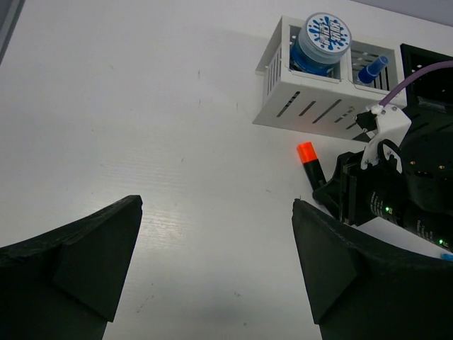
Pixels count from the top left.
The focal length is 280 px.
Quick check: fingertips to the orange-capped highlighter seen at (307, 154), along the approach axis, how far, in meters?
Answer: The orange-capped highlighter seen at (307, 154) lies ahead of the gripper tips, along the gripper axis, by 0.229 meters.
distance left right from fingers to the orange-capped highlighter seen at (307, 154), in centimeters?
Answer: To be in line with the orange-capped highlighter seen at (307, 154), the fingertips should slide 13.6 centimeters right.
